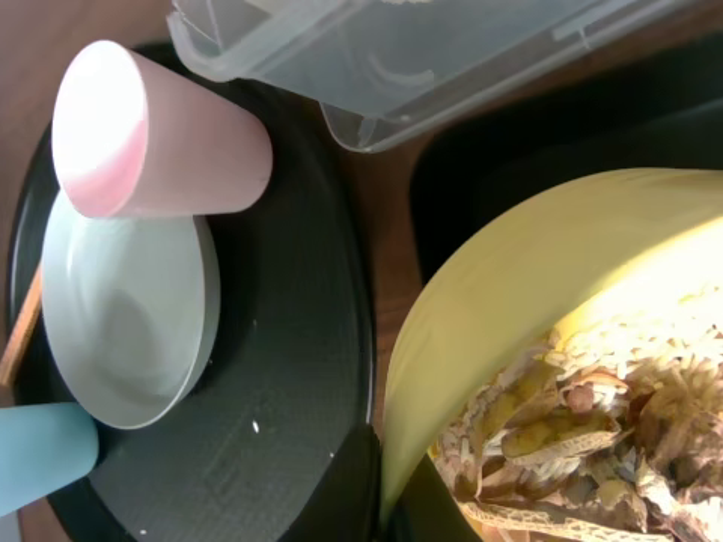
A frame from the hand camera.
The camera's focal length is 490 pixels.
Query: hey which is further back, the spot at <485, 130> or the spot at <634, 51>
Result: Of the spot at <485, 130> and the spot at <634, 51>, the one farther from the camera is the spot at <485, 130>.
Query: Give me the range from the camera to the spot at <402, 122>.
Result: Seen from the camera, the spot at <402, 122> lies at a depth of 224 mm.
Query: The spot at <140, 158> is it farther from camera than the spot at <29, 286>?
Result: no
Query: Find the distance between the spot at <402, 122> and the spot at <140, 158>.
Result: The estimated distance from the spot at <140, 158> to the spot at <402, 122> is 114 mm.
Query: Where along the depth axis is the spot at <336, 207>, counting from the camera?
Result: The spot at <336, 207> has a depth from the camera of 251 mm.
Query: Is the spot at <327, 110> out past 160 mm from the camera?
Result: yes
